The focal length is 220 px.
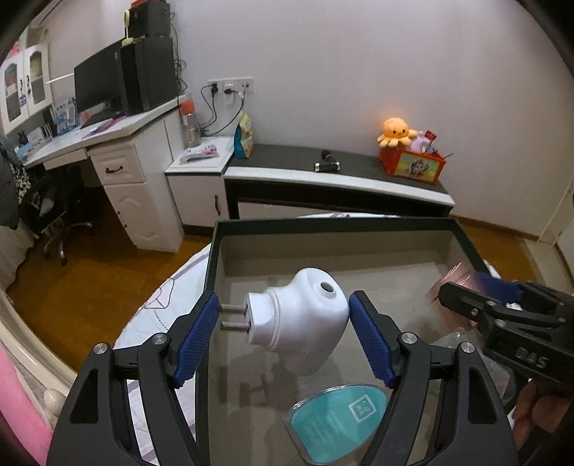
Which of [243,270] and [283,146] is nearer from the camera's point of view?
[243,270]

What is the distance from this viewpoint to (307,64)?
33.14 inches

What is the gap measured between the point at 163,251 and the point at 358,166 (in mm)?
1158

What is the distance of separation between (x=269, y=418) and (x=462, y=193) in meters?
1.803

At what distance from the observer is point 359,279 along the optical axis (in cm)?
21.8

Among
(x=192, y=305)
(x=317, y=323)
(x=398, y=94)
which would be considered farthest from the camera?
(x=398, y=94)

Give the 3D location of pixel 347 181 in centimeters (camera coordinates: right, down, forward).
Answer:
(28.8, -23.7, 92.4)

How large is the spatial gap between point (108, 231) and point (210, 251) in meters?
1.567

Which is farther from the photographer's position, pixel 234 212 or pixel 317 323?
pixel 234 212

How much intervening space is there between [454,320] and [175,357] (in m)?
0.189

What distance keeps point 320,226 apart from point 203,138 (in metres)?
1.175

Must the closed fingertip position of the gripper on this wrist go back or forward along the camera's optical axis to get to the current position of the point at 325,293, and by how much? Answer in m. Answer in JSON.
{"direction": "back", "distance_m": 0.024}

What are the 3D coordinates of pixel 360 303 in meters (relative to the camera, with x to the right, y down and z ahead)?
(0.038, 0.033, 0.098)

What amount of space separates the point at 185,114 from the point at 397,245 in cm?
113.4

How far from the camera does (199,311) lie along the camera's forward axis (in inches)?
3.55

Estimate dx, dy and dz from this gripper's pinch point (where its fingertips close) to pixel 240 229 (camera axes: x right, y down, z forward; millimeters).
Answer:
(-37, -41, 69)

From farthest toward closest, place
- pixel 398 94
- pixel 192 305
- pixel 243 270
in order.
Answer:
pixel 398 94 → pixel 243 270 → pixel 192 305

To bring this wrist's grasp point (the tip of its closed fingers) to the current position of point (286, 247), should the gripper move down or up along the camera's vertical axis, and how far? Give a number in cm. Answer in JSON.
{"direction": "up", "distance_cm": 2.3}

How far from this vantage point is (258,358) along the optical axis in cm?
16.0

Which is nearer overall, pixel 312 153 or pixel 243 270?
pixel 243 270

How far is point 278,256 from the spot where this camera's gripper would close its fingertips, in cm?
9.1

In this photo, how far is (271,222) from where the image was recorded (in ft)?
0.656

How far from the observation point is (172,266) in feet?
3.519

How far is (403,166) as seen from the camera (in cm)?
96.2

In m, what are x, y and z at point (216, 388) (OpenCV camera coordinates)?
(-0.046, 0.108, 0.125)

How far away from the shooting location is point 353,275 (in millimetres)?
222

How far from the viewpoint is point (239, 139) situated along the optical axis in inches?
38.53
